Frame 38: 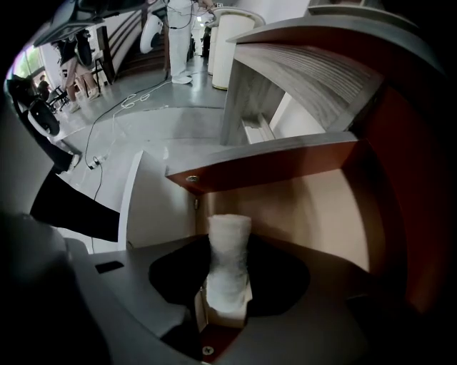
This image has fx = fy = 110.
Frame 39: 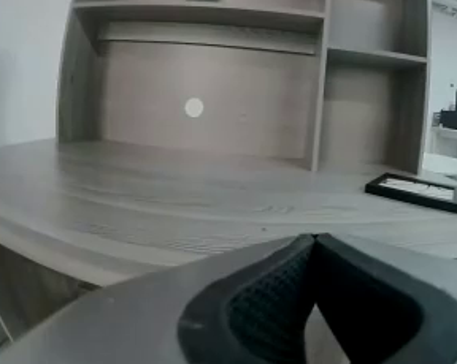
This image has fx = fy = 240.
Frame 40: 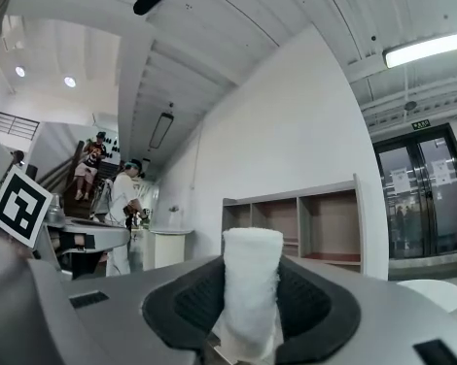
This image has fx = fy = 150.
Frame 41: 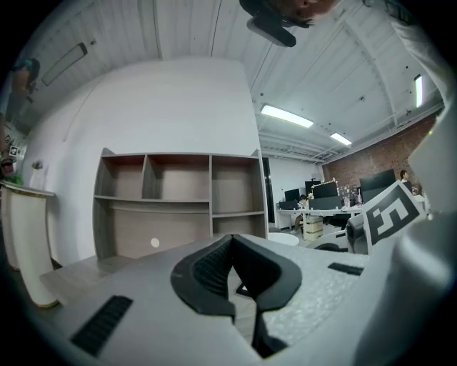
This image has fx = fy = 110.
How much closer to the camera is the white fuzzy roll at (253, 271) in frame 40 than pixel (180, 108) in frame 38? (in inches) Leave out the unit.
20.9

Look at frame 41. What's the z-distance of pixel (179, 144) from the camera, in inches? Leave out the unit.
23.9

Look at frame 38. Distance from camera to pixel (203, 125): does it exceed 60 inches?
No

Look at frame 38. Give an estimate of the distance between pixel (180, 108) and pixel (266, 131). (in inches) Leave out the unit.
23.4

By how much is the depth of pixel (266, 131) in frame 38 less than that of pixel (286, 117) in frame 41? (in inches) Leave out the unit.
41.8

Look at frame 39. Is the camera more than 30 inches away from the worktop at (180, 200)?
No

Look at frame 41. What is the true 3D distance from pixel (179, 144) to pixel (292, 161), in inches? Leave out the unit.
186.0

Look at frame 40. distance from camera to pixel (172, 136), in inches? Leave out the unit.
122.2

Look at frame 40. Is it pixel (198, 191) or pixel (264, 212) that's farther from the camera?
pixel (198, 191)

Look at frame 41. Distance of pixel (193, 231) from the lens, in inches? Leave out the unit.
20.8

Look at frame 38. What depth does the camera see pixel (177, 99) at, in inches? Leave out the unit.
26.5

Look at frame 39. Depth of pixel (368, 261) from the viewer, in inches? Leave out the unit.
3.1

